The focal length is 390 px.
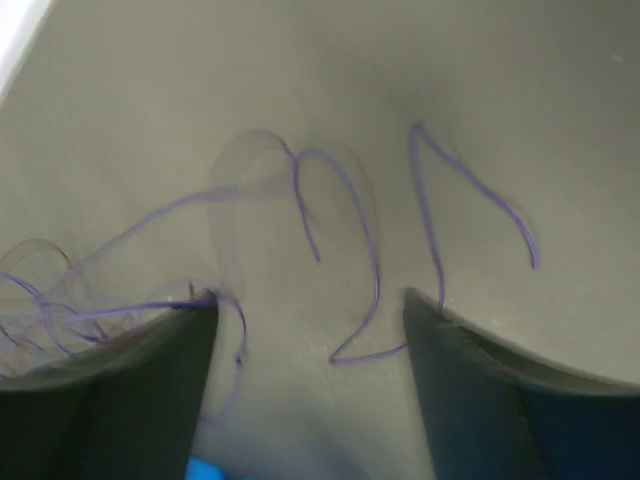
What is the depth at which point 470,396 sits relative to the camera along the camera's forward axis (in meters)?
0.086

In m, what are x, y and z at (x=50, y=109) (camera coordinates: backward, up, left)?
(-0.307, 0.106, 0.214)

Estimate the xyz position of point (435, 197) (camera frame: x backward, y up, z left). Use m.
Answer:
(-0.203, 0.024, -0.060)

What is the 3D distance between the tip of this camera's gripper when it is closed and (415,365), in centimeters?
4.5

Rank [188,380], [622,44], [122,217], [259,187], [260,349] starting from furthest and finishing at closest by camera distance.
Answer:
[122,217], [260,349], [259,187], [622,44], [188,380]

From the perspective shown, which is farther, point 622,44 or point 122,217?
point 122,217

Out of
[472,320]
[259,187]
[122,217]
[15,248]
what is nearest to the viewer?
[472,320]

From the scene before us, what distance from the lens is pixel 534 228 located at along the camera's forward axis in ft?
0.616

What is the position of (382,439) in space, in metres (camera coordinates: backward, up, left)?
(-0.245, -0.123, -0.039)

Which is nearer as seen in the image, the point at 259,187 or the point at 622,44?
the point at 622,44

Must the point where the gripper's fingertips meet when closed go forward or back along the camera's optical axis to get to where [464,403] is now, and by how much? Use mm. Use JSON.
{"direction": "back", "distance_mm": 60}

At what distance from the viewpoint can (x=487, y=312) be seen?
20.4cm

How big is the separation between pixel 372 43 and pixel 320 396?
8.40 inches

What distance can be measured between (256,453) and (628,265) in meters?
0.265

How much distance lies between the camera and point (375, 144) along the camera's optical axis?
0.690ft

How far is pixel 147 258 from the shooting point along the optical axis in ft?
0.971

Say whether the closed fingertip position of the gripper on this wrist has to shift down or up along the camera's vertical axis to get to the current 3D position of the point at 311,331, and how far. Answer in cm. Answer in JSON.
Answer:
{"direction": "down", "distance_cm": 3.6}

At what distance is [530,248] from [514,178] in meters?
0.035

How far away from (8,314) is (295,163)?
358 mm

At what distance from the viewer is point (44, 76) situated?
0.991ft

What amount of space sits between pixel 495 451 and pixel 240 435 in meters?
0.261

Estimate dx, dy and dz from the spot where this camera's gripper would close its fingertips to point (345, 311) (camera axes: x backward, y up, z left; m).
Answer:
(-0.088, -0.021, -0.019)

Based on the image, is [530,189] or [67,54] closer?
[530,189]

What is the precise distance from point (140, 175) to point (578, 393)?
291 millimetres

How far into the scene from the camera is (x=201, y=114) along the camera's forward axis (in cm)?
25.1

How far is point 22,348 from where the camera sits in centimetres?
39.2

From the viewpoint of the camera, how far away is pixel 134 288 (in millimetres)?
308
